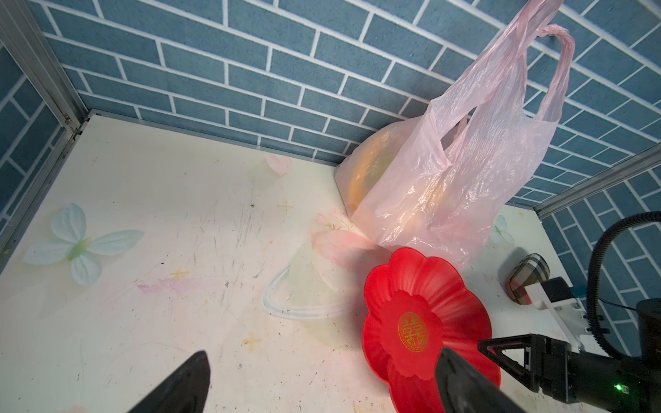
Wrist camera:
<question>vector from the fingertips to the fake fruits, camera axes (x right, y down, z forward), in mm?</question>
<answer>[88, -146, 341]</answer>
